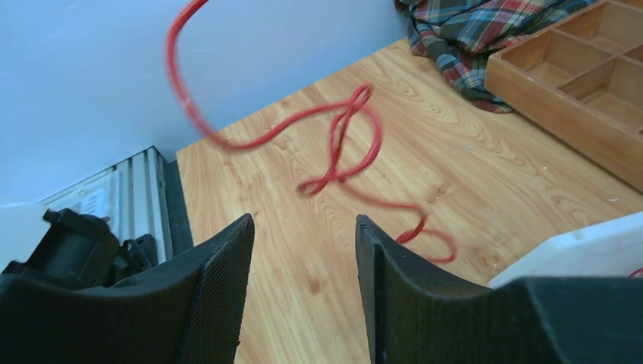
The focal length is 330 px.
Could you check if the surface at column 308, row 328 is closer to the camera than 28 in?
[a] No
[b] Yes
b
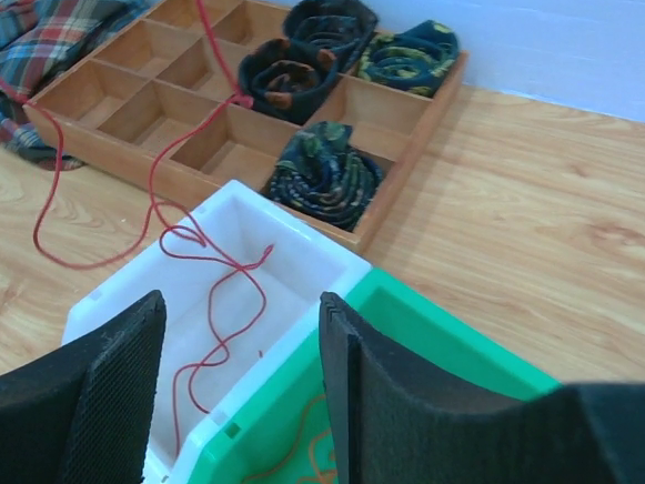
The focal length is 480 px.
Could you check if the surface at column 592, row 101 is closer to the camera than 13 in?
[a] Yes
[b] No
b
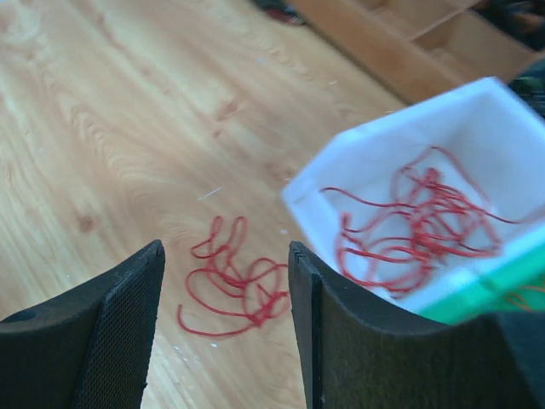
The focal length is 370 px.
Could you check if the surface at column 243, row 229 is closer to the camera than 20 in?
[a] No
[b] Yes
b
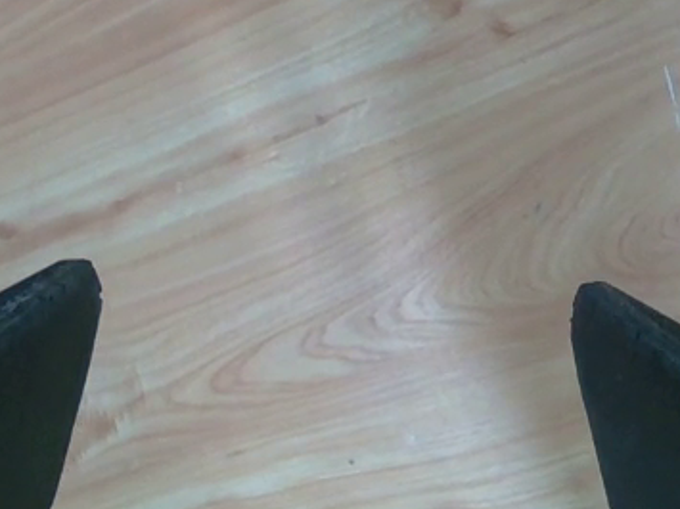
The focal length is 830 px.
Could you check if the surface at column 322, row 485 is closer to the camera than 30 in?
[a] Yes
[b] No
a
